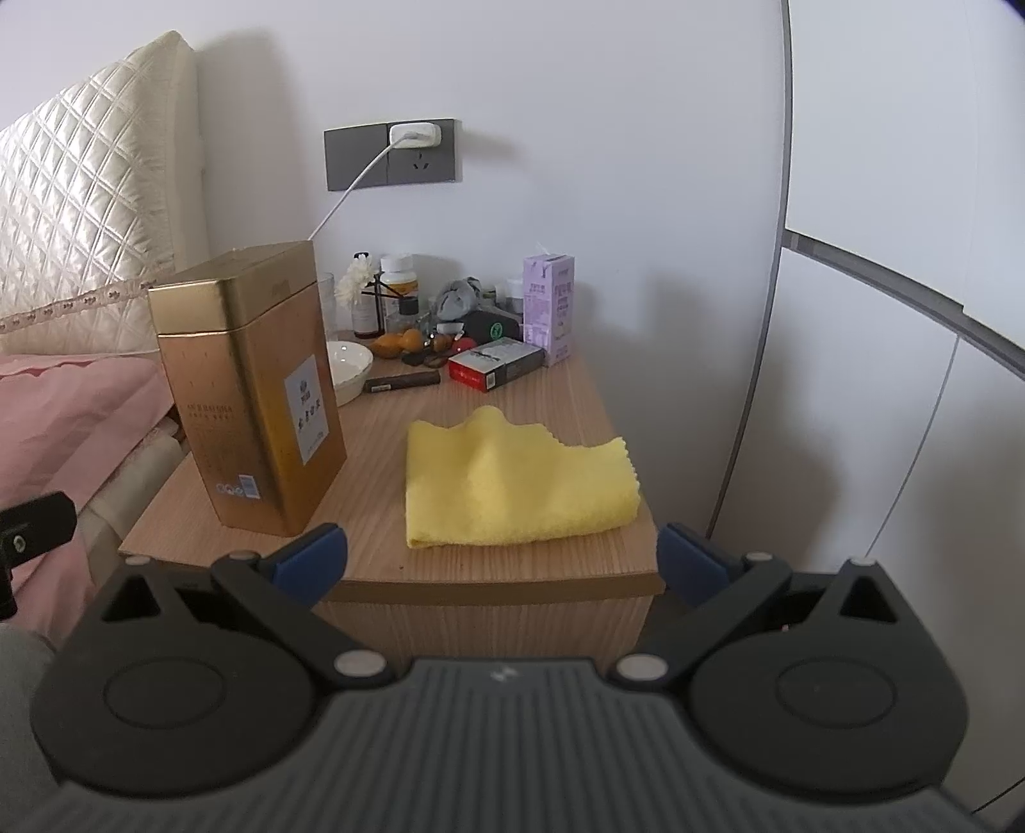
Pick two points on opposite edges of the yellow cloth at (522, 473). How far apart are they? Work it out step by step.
Physical size ≈ 16.6 cm
Endpoints: (406, 477), (633, 470)
Size in the image = √((633 − 406)² + (477 − 470)²) = 227 px
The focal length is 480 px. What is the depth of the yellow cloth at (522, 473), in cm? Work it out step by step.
Depth = focal length × physical size ÷ size in the image = 480 × 16.6 ÷ 227 = 35.1 cm
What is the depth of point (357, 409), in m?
0.478
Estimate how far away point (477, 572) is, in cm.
28.4
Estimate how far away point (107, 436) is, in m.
0.391
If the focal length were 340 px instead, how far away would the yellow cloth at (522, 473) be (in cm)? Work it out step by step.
Depth = focal length × physical size ÷ size in the image = 340 × 16.6 ÷ 227 = 24.9 cm
